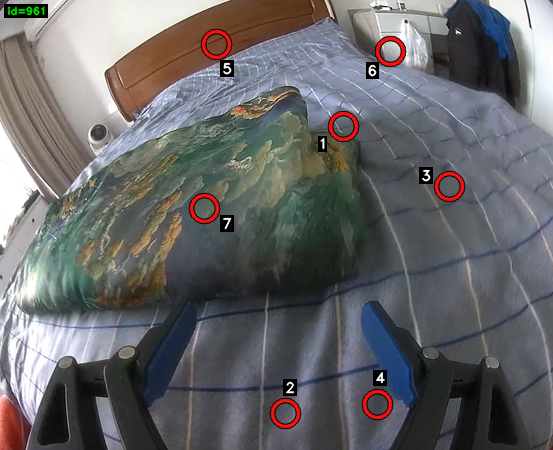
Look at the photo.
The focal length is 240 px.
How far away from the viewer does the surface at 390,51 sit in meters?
~1.124 metres
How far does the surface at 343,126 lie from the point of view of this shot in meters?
~0.325 metres
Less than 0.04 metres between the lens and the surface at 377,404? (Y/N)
N
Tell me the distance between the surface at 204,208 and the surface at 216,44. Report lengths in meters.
~1.779 metres
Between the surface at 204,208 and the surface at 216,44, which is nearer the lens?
The surface at 204,208
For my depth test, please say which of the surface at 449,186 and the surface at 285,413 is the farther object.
The surface at 449,186
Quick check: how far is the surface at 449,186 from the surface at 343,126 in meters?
~0.193 metres
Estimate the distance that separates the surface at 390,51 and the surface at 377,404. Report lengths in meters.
~1.742 metres
